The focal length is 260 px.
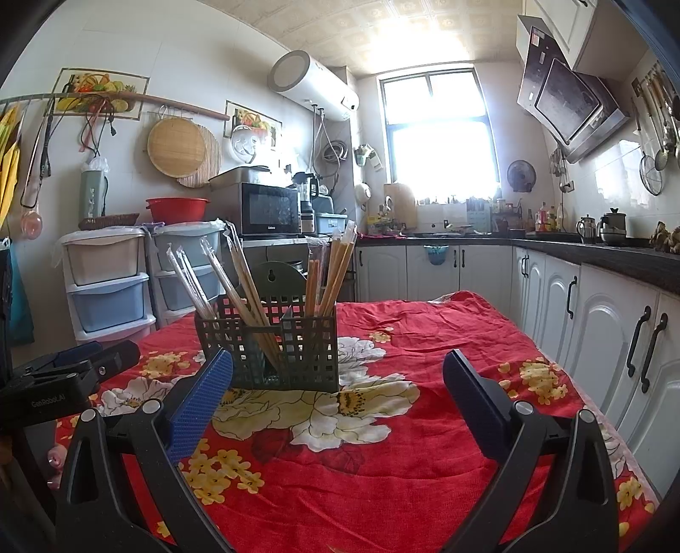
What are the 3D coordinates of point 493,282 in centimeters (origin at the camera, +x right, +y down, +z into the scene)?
(112.5, 1.5, 164.3)

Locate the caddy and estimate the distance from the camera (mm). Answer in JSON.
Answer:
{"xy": [272, 345], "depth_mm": 291}

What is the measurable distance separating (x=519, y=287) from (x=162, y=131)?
7.341 feet

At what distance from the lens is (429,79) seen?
2.133 m

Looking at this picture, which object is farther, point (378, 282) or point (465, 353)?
point (378, 282)

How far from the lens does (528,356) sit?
290 millimetres

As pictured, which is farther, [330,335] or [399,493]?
[330,335]

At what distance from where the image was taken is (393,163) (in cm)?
251.0

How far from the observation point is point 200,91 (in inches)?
44.25

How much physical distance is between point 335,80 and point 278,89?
1.684ft

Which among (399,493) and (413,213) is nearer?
(399,493)

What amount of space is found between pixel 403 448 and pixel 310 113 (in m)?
2.579

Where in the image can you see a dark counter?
(613, 257)

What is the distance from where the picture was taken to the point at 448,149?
2197mm

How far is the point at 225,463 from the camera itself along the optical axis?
0.175 meters

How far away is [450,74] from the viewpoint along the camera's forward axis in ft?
6.595

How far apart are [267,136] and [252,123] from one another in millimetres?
173

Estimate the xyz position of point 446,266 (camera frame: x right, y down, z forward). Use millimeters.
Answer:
(794, -100, 1798)

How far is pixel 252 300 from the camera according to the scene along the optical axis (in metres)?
0.310
